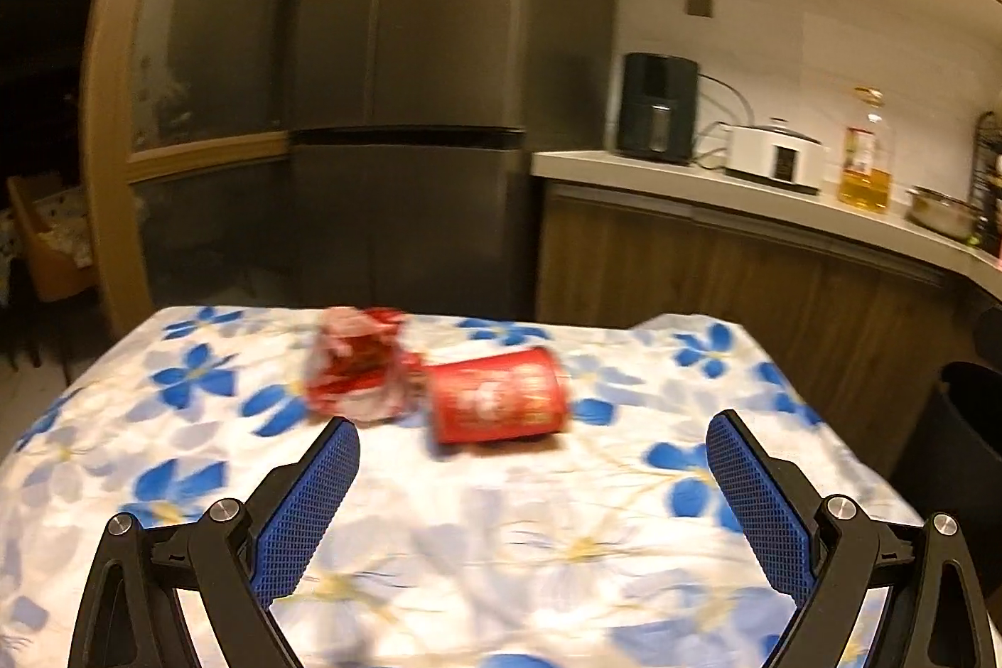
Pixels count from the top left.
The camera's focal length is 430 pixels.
For the red paper cup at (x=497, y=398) versus the blue-flowered cloth at (x=572, y=593) in the camera frame, the vertical direction is up.
Pushing the red paper cup to the blue-flowered cloth at (x=572, y=593) moves it, in depth from the camera, closer
